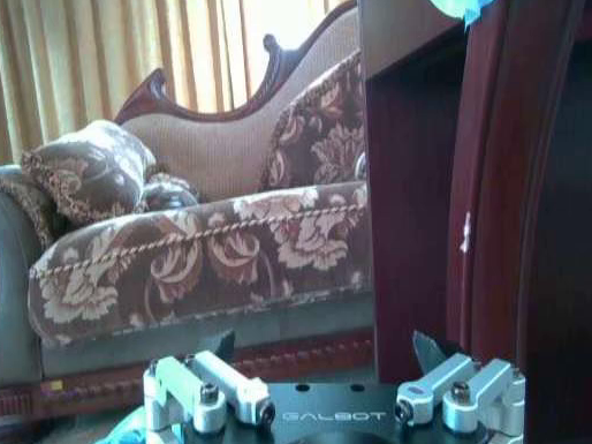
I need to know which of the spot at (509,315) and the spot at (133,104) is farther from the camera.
the spot at (133,104)
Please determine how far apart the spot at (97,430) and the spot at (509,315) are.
1.201 m
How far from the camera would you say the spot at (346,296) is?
1.009 m
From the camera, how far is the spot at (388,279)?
0.705 m
